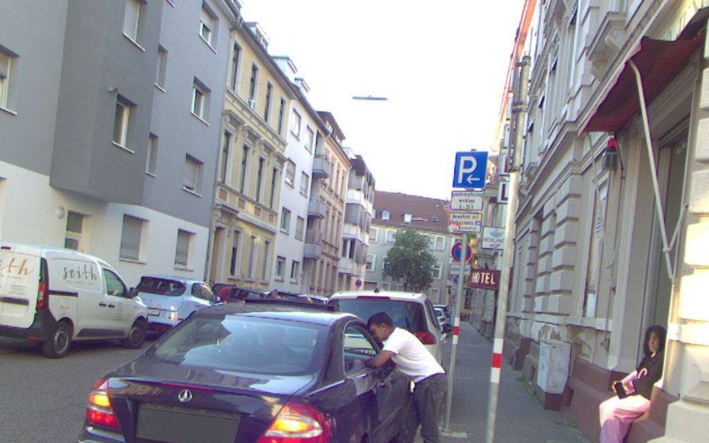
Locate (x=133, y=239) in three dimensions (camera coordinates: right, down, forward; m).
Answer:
(-7.03, 0.51, 20.60)

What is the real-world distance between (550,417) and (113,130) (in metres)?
12.5

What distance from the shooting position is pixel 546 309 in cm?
1415

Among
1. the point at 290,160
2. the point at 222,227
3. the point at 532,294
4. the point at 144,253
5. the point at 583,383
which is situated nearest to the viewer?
the point at 583,383

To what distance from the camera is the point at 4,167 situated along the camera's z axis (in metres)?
14.1

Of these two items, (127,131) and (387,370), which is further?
(127,131)

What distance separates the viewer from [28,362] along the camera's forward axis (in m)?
9.92

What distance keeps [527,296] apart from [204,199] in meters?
13.3

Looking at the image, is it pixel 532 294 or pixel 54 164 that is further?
pixel 532 294

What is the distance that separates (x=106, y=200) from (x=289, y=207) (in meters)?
21.5

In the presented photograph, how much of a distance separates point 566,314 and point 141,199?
11788mm

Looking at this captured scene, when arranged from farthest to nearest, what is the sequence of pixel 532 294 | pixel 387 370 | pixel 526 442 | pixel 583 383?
pixel 532 294 → pixel 583 383 → pixel 526 442 → pixel 387 370

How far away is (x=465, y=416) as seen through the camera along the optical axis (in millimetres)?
9181

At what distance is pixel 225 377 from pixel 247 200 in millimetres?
27424

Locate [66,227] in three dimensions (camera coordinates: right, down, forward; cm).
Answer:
(-738, 12, 1643)

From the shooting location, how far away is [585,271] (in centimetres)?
1093

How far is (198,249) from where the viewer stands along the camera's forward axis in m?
25.3

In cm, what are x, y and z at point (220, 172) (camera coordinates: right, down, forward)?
(-557, -196, 2736)

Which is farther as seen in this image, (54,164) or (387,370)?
(54,164)

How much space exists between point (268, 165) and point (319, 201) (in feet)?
33.3

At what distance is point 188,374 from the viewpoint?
383cm

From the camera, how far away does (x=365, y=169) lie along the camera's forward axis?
188 feet

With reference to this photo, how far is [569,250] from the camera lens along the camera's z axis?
11991mm
